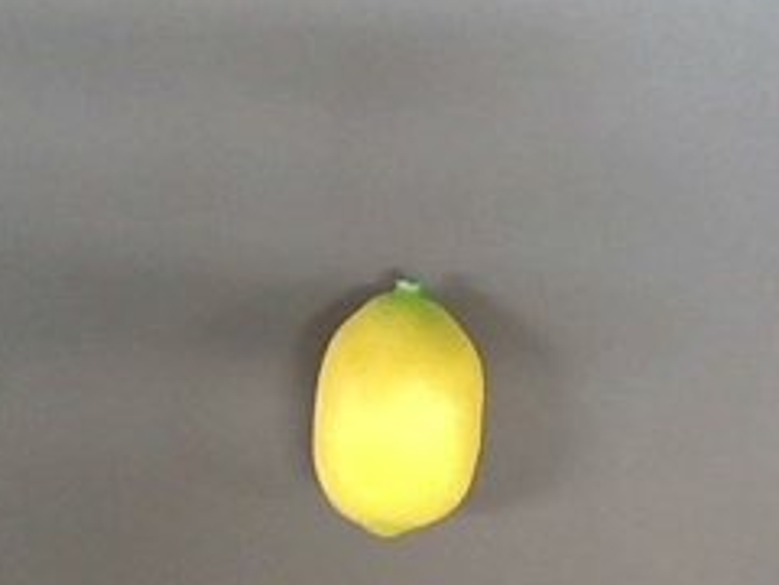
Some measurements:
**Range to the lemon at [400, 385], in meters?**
0.423 meters

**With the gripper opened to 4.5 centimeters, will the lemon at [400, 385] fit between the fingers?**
No

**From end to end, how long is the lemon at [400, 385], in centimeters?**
9.0 centimeters

